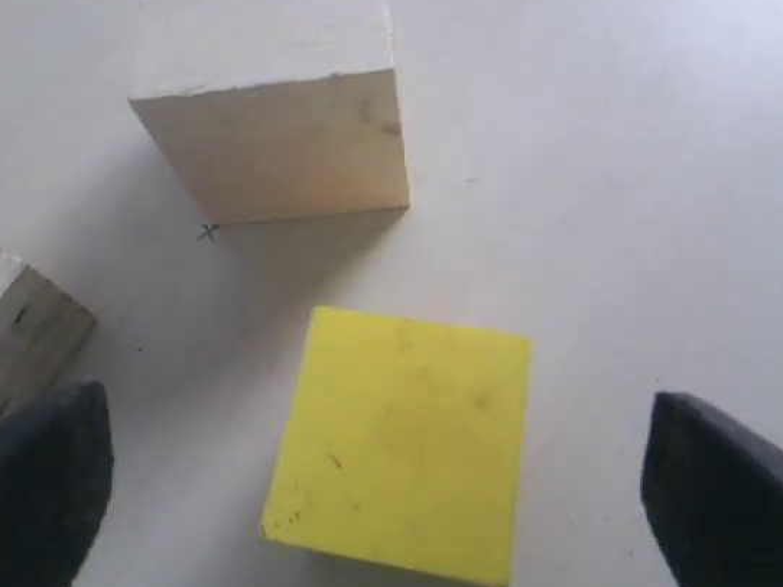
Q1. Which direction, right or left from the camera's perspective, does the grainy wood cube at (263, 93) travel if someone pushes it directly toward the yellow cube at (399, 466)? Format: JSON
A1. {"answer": "right"}

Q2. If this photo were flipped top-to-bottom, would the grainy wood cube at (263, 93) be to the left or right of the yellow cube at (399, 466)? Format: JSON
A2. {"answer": "left"}

